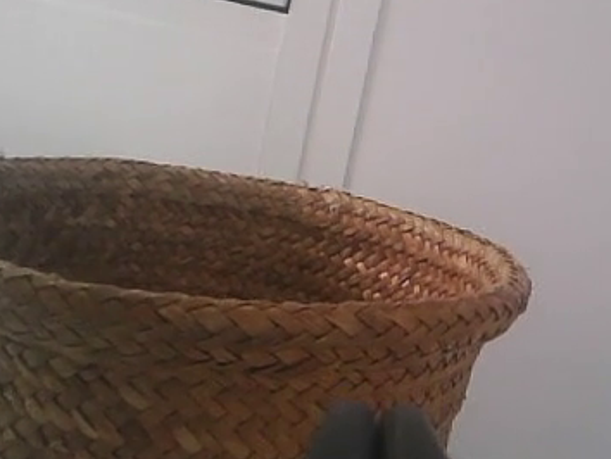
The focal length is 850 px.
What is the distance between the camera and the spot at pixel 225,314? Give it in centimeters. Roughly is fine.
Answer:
24 centimeters.
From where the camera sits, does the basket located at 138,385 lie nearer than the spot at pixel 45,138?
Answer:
Yes.
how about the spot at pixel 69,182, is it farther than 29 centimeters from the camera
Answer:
Yes.
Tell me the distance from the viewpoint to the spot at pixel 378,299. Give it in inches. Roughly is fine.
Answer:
17 inches.
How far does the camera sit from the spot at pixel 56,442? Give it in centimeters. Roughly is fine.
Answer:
27 centimeters.
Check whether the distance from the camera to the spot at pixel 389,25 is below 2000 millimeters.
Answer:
Yes.
